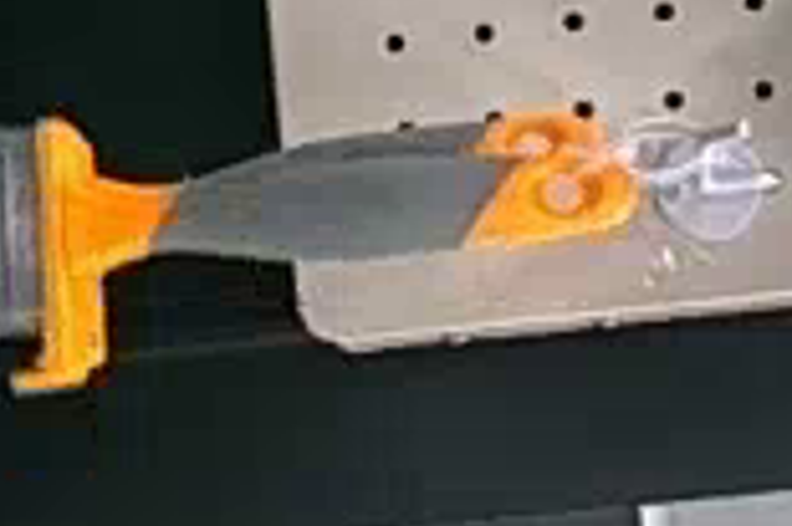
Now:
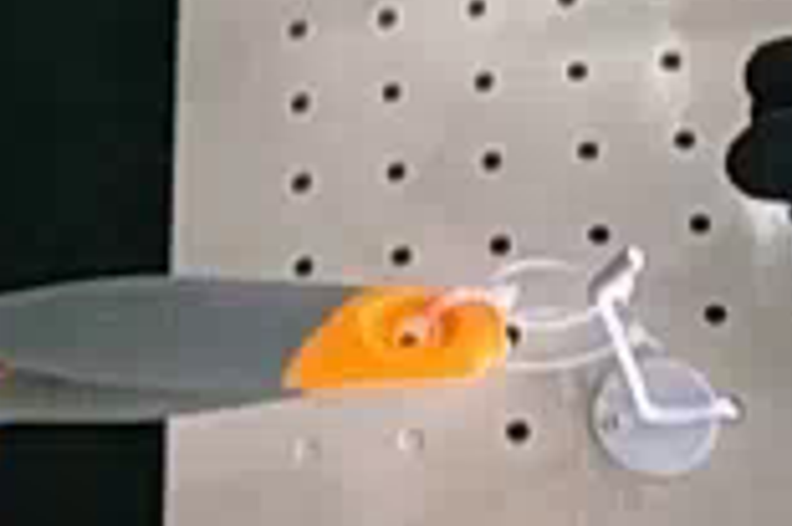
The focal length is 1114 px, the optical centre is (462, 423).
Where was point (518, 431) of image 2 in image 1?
hidden
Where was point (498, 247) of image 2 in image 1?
[573, 24]
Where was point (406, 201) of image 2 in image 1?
out of view
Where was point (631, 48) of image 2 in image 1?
out of view
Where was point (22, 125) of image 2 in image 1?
out of view
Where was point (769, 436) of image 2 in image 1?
out of view
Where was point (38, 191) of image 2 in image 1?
out of view
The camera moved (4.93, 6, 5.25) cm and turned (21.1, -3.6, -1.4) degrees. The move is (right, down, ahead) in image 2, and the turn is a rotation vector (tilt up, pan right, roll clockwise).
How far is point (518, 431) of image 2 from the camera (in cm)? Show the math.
Same point in image 1: hidden, so can't triangulate
Estimated depth ≈ 30.7 cm
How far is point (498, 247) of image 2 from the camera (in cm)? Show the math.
Same point in image 1: (573, 24)
Lens distortion: small
Without the rotation = (573, 24) rotated by (-21.1, 3.6, 1.4) degrees = (641, 452)
Parallax in y = 452 - 247 = 205 px
Pixels from centre = 452 - 423 = 29 px
Depth = (focal length × move down - pixels from centre × move ahead) / parallax = (1114 × 6 - 29 × 5.25) / 205 = (6684 - 152.25) / 205 = 6531.75 / 205 = 31.9 cm
